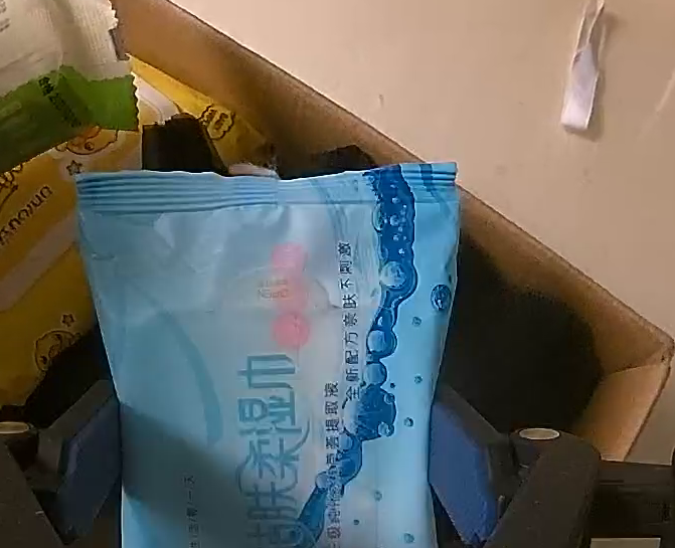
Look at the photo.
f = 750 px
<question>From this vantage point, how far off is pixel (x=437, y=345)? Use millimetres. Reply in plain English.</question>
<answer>Relative to the camera, pixel (x=437, y=345) sits at a depth of 137 millimetres.</answer>
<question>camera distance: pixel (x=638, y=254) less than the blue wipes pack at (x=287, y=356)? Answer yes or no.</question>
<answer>no</answer>
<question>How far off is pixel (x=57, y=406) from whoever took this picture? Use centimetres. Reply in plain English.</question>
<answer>Pixel (x=57, y=406) has a depth from the camera of 22.5 centimetres.</answer>
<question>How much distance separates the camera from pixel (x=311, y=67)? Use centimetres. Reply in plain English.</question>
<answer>The distance from the camera to pixel (x=311, y=67) is 42.6 centimetres.</answer>
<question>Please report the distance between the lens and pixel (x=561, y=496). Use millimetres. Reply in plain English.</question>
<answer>Pixel (x=561, y=496) appears at a camera distance of 81 millimetres.</answer>
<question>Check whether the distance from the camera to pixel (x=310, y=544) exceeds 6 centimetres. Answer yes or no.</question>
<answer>yes</answer>
